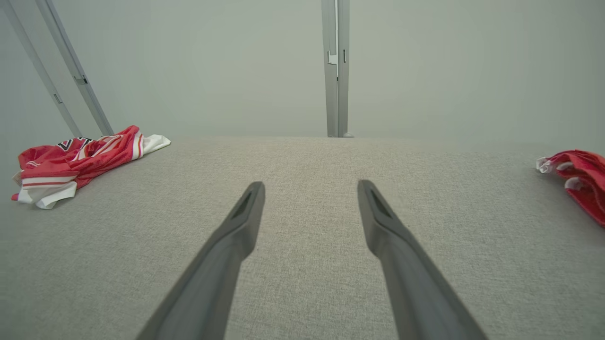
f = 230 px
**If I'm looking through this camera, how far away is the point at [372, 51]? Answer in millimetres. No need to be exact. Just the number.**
668

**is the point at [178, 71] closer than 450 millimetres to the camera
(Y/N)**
N

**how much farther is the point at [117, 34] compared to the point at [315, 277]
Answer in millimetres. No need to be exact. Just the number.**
593

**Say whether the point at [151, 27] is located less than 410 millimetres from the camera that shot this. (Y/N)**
N

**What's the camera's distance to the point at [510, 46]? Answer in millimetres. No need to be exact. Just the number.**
579

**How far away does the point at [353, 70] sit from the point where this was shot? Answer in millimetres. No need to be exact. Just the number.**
708

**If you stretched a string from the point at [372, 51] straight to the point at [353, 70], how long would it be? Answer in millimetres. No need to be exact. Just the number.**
73

